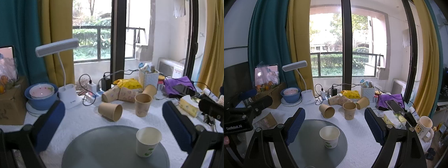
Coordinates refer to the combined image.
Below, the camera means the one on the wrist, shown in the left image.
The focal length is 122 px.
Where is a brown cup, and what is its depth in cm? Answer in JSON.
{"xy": [110, 111], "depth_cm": 44.0}
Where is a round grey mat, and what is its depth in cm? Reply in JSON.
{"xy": [101, 158], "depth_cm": 28.4}
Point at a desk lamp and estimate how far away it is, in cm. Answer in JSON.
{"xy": [66, 90], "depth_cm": 54.1}
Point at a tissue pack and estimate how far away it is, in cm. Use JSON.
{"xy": [189, 108], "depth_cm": 44.9}
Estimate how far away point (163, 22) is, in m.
2.211
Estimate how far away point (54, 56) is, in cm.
50.3
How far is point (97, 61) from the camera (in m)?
1.517
